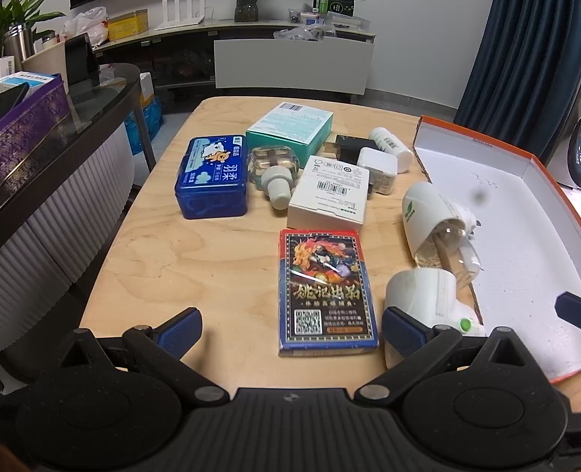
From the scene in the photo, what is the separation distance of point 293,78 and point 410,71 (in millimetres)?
819

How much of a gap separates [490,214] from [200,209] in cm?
30.8

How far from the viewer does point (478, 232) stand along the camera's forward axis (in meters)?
0.24

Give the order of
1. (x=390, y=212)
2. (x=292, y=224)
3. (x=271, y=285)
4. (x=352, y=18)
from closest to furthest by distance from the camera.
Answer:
(x=271, y=285) < (x=292, y=224) < (x=390, y=212) < (x=352, y=18)

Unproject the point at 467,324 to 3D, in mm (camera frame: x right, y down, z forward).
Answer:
(99, 49, 130)

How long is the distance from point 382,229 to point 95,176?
398mm

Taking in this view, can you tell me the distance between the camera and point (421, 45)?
1.16 meters

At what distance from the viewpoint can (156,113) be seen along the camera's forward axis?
103.9cm

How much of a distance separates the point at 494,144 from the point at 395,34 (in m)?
1.29

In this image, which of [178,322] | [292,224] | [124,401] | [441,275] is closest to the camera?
[124,401]

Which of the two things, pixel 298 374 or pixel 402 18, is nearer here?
pixel 298 374

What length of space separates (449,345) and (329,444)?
5.7 cm

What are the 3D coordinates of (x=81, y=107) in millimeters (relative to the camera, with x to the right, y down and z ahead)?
(-297, -187, 285)

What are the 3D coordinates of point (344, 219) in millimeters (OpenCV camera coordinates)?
(39, -12, 204)

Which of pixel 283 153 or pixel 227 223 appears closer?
pixel 227 223

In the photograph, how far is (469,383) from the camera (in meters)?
0.05

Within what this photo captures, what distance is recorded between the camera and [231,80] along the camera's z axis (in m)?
0.96

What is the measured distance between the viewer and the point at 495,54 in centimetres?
90.3

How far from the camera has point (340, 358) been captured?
15.9 cm

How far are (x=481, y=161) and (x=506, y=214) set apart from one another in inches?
4.28

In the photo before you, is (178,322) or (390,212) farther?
(390,212)

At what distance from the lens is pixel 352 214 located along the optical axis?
0.678 feet

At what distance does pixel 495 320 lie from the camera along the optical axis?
0.18 metres
